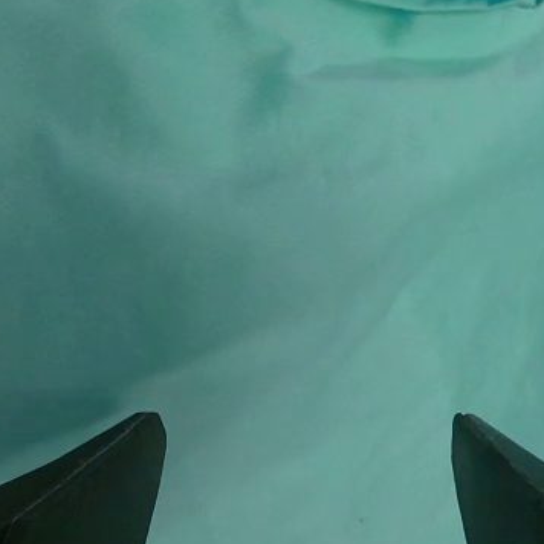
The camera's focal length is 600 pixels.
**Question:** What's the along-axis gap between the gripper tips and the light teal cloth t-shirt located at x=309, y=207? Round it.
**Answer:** About 0.09 m.

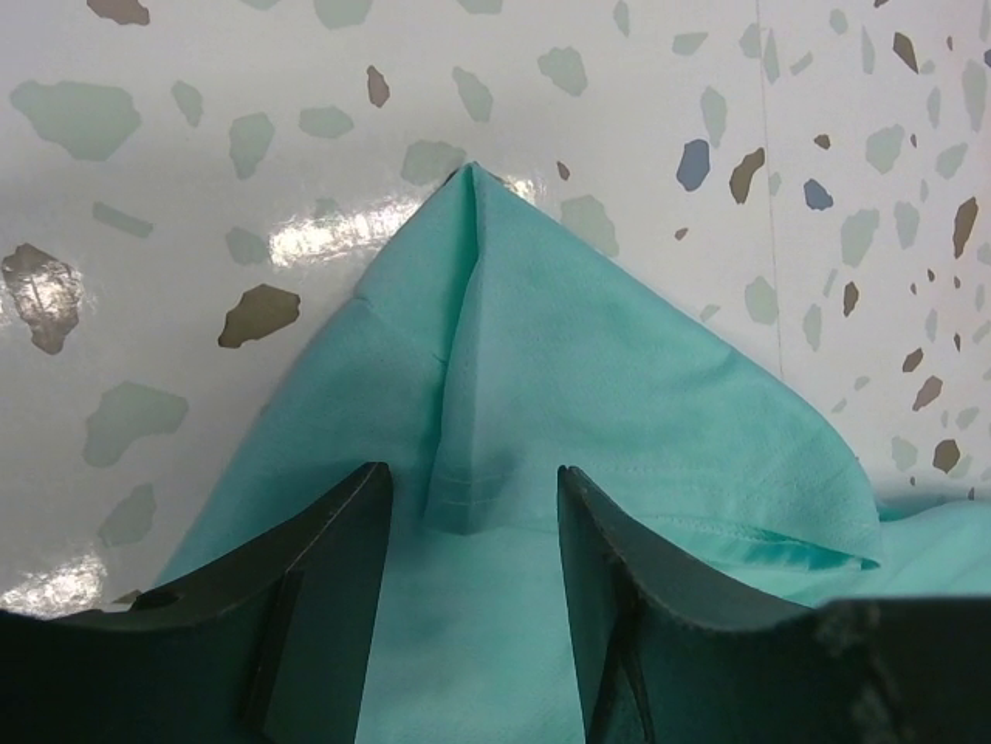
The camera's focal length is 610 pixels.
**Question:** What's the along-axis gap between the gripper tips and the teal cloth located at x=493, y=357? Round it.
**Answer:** About 0.03 m.

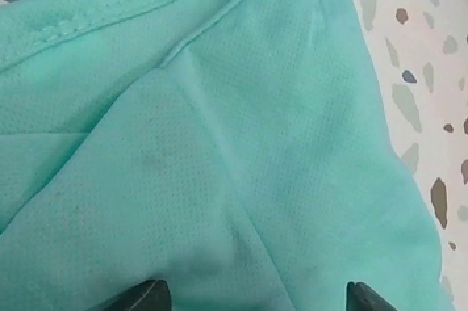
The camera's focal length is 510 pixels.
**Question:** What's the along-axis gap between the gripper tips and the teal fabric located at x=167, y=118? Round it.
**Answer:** About 0.04 m.

